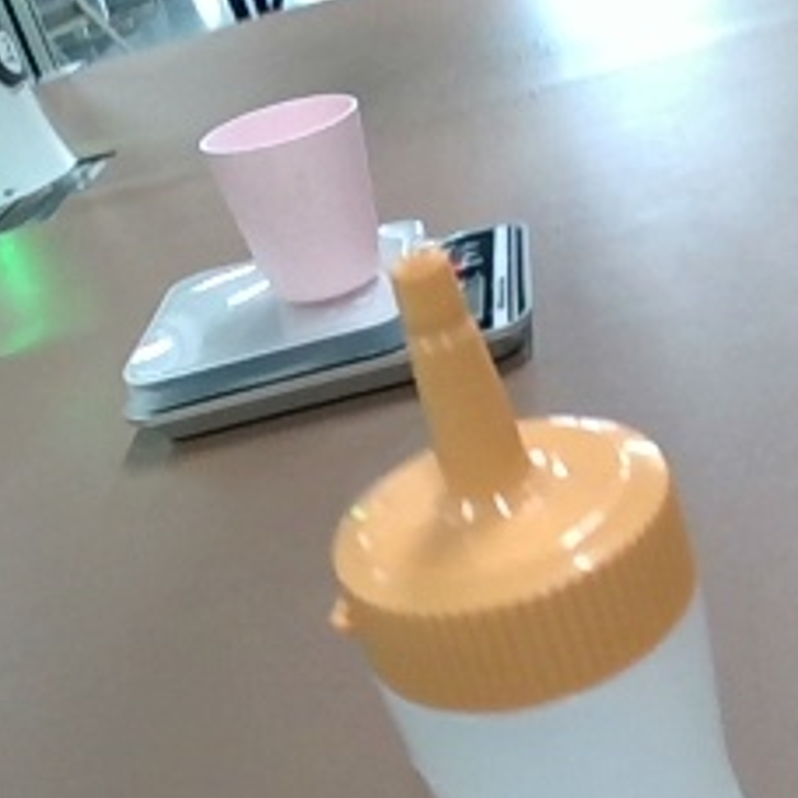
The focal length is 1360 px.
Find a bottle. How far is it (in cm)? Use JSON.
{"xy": [523, 607], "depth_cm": 18.4}
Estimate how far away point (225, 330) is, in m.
0.659
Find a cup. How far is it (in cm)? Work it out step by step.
Location: (288, 162)
Edges: (237, 223), (370, 179)
Size in the image = sqrt((370 - 237)**2 + (223 - 179)**2) = 140 px
True size ~ 6.6 cm
Depth = focal length * true size / size in the image = 1360 * 6.6 / 140 = 64.1 cm
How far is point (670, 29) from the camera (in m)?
1.117
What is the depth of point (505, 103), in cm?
105.2
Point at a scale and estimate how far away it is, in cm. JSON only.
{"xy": [225, 355], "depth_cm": 63.5}
